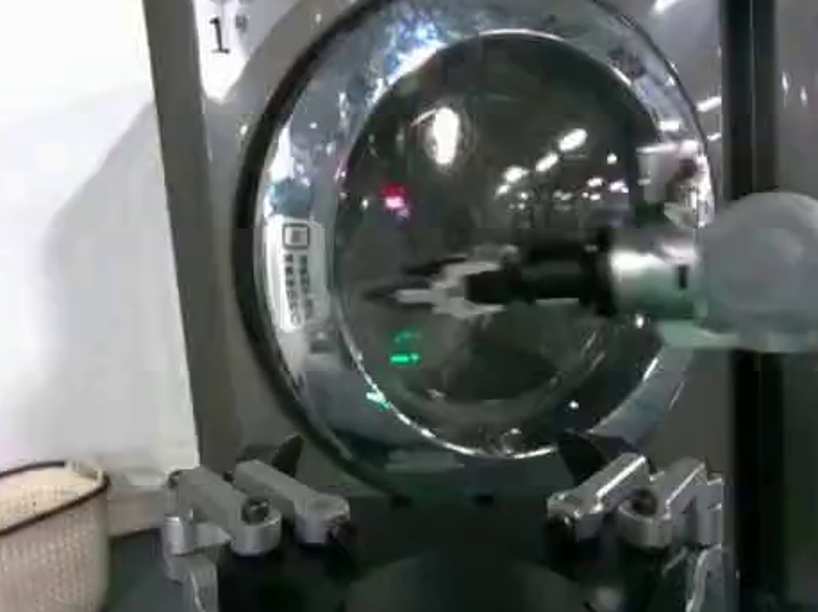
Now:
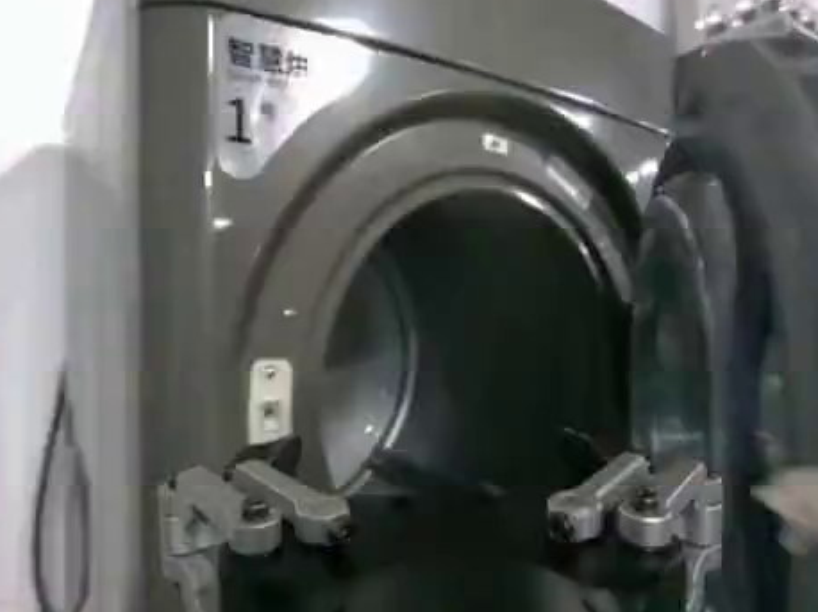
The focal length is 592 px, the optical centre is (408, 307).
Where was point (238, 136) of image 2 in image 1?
[219, 48]
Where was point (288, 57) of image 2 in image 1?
out of view
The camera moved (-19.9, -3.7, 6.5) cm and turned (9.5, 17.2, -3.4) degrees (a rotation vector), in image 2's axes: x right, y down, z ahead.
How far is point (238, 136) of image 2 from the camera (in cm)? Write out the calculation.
Match in image 1: (219, 48)
Lens distortion: small
Without the rotation = (219, 48) rotated by (-9.5, -17.2, 3.4) degrees = (31, 113)
Parallax in x = 31 - 238 = -207 px
Pixels from centre = 31 - 408 = -377 px
Depth = (focal length * move right - pixels from centre * move ahead) / parallax = (592 * (-19.9) - (-377) * 6.5) / (-207) = (-11780.8 - (-2450.5)) / (-207) = -9330.3 / (-207) = 45.1 cm
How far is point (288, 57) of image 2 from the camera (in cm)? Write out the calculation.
Match in image 1: out of view, so can't triangulate
Depth ~ 46.4 cm
